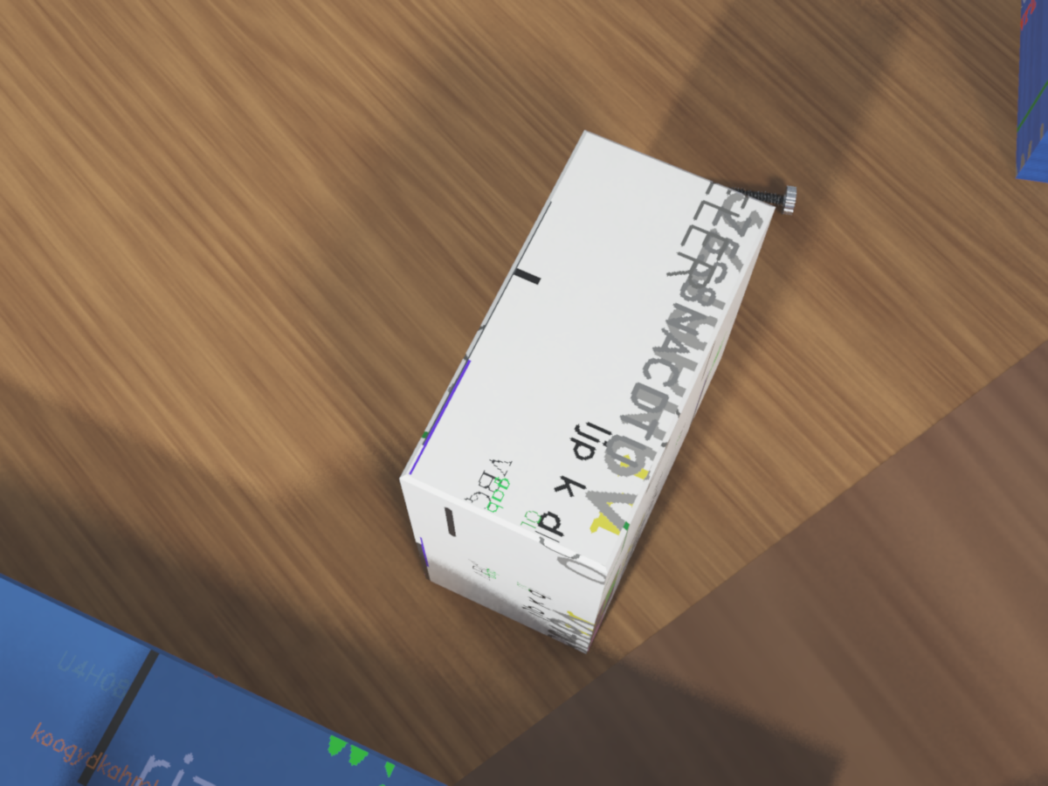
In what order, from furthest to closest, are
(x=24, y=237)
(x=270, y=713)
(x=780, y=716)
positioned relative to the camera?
1. (x=24, y=237)
2. (x=780, y=716)
3. (x=270, y=713)

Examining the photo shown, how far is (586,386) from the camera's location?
8.97 inches

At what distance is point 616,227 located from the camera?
23.9 cm

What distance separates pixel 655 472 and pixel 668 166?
0.056m

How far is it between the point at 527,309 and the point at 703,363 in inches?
1.24

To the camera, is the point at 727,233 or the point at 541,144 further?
the point at 541,144

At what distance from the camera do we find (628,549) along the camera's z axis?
10.21 inches

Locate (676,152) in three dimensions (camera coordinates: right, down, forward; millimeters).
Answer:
(37, -58, 327)

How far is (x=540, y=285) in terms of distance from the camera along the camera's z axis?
235 millimetres

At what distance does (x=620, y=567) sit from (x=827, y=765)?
0.062 meters

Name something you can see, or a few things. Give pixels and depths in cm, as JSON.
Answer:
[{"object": "box", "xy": [581, 388], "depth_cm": 22.8}]

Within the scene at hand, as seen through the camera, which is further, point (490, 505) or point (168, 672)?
point (168, 672)

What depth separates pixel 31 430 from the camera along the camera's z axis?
0.300 m

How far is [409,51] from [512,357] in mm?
136

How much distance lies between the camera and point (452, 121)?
0.330 metres

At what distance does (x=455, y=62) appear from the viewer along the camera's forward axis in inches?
13.22

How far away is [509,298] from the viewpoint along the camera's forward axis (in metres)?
0.234

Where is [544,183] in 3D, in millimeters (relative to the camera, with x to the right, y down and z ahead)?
(5, -50, 323)
